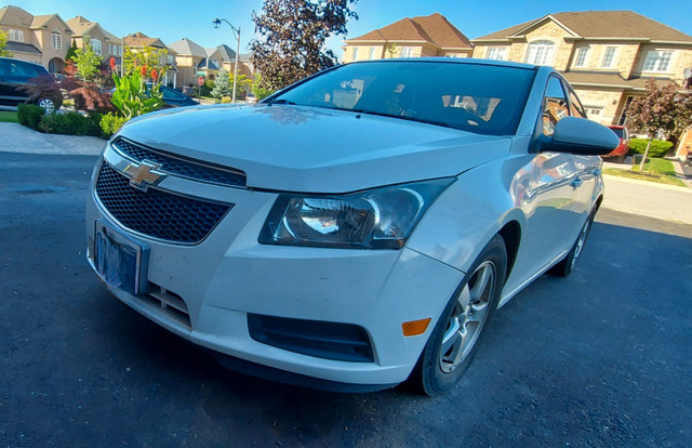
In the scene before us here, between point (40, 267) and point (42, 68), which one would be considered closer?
point (40, 267)

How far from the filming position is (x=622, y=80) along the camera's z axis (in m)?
30.0

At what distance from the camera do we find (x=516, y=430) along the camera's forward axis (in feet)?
6.22

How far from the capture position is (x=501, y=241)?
1989mm

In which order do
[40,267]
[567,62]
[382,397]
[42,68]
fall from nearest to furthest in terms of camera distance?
[382,397], [40,267], [42,68], [567,62]

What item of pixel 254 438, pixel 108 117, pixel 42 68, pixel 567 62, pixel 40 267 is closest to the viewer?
pixel 254 438

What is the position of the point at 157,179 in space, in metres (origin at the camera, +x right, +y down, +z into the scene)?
(-0.73, -0.17, 1.65)

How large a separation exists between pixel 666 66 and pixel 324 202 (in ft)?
127

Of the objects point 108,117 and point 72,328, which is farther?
point 108,117

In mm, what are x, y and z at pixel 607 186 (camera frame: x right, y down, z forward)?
(7908, -1130, 12906)

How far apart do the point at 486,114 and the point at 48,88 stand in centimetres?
1182

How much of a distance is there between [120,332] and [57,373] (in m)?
0.35

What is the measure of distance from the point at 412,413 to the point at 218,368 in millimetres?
910

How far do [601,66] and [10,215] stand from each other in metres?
37.5

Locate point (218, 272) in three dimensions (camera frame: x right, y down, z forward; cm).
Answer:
(-44, 16, 146)

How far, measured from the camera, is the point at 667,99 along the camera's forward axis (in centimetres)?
1698

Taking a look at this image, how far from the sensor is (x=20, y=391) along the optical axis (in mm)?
1686

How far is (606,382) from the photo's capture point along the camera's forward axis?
2416 mm

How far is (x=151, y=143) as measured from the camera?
5.82 feet

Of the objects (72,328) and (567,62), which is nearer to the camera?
(72,328)

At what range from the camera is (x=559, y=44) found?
32125 mm

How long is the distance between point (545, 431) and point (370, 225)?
1.31 metres

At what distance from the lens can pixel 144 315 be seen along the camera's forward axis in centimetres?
172
